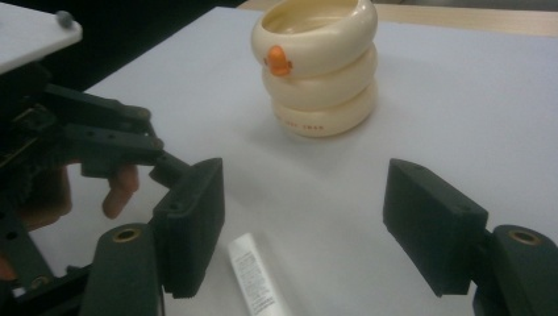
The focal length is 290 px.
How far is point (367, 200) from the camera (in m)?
0.22
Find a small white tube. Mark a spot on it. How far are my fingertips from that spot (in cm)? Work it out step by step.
Where the fingertips would meet: pixel (301, 174), depth ≈ 11.2 cm
Small white tube: pixel (262, 287), depth ≈ 17.1 cm
Ahead = object depth - fingertip depth = 17.1 - 11.2 = 5.9 cm
Right of the fingertips ≈ -1.8 cm
Down from the fingertips ≈ 7.1 cm
Total distance = sqrt(ahead^2 + right^2 + down^2) = sqrt(5.9^2 + (-1.8)^2 + 7.1^2) = 9.4 cm
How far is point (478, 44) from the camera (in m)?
0.31
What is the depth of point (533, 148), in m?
0.21
